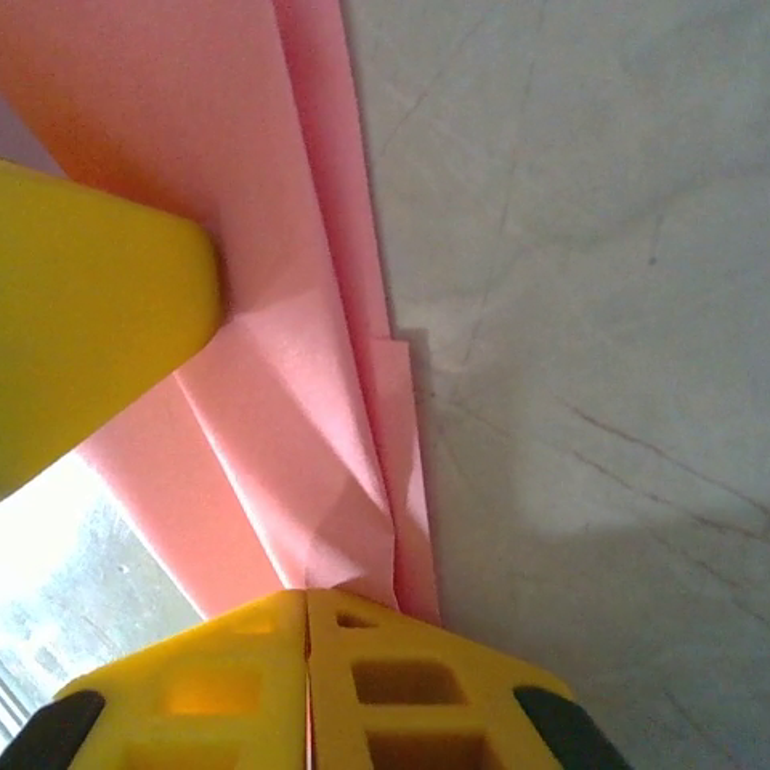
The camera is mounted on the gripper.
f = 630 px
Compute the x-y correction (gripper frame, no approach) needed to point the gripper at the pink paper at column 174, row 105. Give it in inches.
The gripper should go 0.7 in left and 2.7 in up.
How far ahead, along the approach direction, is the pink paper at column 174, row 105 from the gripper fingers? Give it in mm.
Roughly 17 mm.
